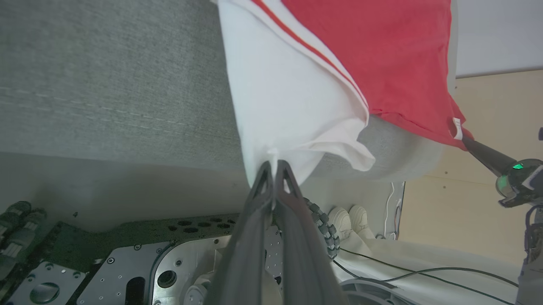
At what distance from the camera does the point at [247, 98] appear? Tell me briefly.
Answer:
In this image, the depth of the point at [247, 98] is roughly 122 mm.
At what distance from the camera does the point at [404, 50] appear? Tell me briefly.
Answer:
In this image, the depth of the point at [404, 50] is roughly 211 mm.
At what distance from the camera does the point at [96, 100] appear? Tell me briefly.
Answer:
In this image, the depth of the point at [96, 100] is roughly 103 mm.
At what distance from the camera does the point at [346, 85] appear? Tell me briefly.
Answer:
In this image, the depth of the point at [346, 85] is roughly 162 mm.
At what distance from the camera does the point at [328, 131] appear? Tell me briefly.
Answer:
In this image, the depth of the point at [328, 131] is roughly 159 mm.
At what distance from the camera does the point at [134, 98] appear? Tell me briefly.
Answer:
In this image, the depth of the point at [134, 98] is roughly 110 mm.
